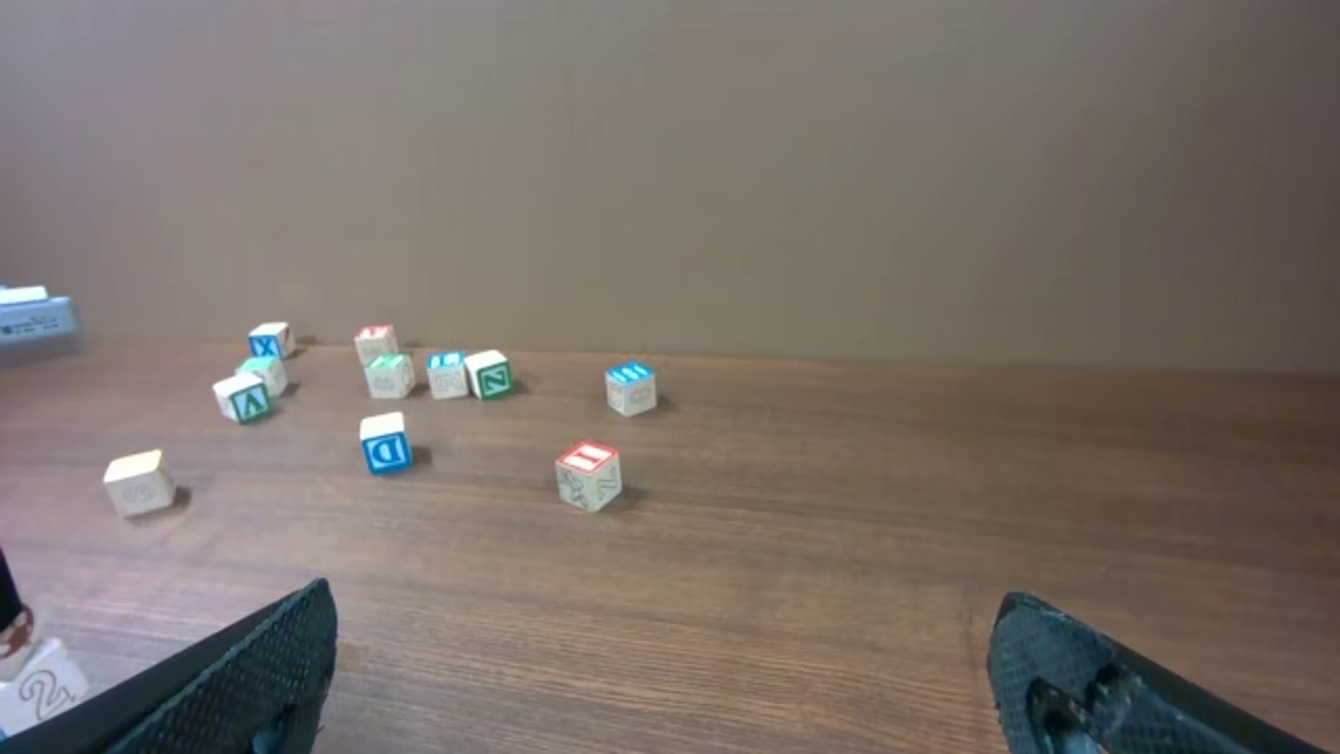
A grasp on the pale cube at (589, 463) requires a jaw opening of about 3.9 cm.
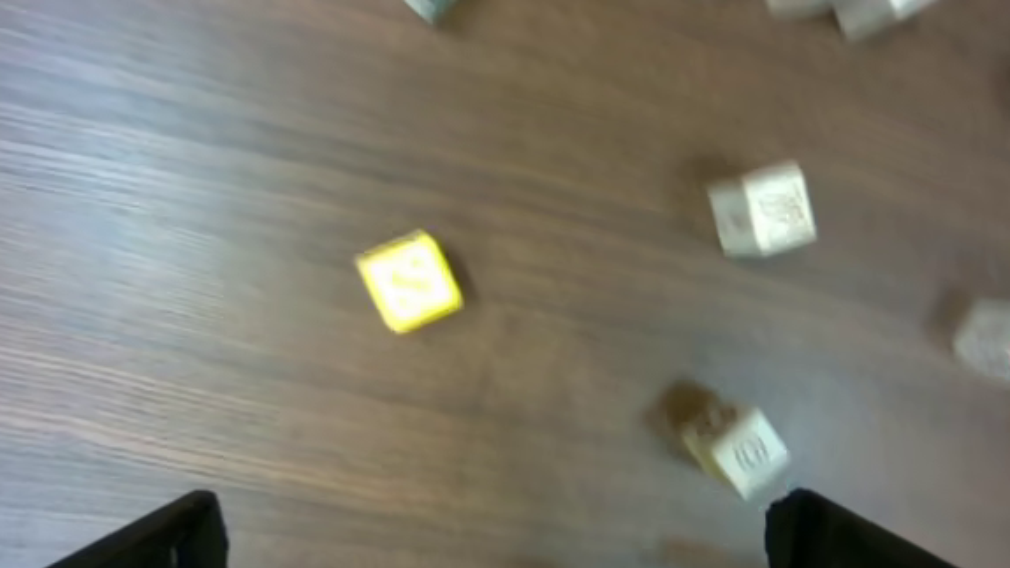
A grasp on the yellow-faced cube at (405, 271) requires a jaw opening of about 3.0 cm.
